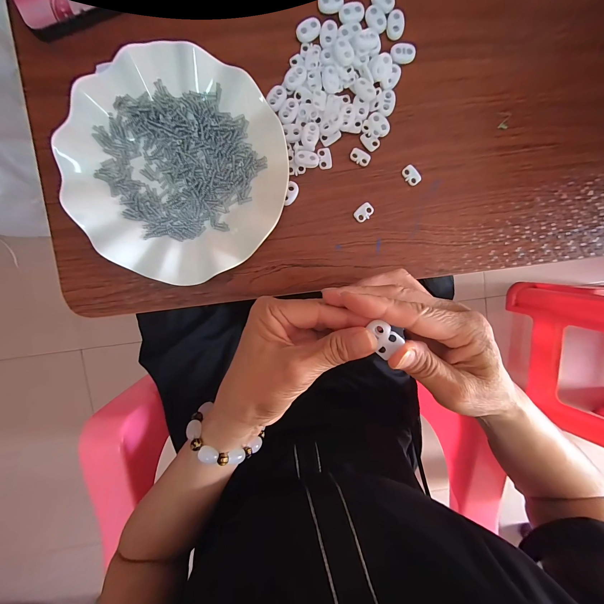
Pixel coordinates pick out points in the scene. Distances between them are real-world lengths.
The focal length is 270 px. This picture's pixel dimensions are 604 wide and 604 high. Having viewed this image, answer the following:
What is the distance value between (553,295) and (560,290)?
2.4 cm

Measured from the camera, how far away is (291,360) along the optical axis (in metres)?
0.168

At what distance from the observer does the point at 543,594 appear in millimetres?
155

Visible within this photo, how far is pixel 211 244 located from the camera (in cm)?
24.6

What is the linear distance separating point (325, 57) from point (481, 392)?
0.993 feet

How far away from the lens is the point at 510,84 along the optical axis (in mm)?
263

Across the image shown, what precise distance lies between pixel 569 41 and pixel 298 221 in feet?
1.031

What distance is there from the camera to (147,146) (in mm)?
243

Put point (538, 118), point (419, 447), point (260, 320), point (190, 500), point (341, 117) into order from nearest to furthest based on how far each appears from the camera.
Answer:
point (260, 320)
point (190, 500)
point (341, 117)
point (538, 118)
point (419, 447)

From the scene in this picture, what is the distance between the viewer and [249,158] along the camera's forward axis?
24.1 cm

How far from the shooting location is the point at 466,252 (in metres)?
0.270

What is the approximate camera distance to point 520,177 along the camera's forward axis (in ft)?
0.880

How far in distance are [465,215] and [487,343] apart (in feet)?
0.509

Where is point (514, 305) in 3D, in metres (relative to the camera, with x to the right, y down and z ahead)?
(0.618, 0.010, 0.791)

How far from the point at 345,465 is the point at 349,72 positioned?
15.38 inches

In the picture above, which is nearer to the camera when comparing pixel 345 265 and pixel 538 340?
pixel 345 265

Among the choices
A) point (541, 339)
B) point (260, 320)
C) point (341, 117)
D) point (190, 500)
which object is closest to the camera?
point (260, 320)

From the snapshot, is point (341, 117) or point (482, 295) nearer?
point (341, 117)

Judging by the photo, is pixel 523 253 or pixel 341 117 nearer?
pixel 341 117

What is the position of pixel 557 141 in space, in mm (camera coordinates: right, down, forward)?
(249, -156, 265)

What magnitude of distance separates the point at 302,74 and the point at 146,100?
0.451 feet

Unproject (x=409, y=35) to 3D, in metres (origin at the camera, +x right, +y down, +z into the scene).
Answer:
(0.098, -0.244, 0.249)

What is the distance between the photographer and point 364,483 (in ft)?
0.947
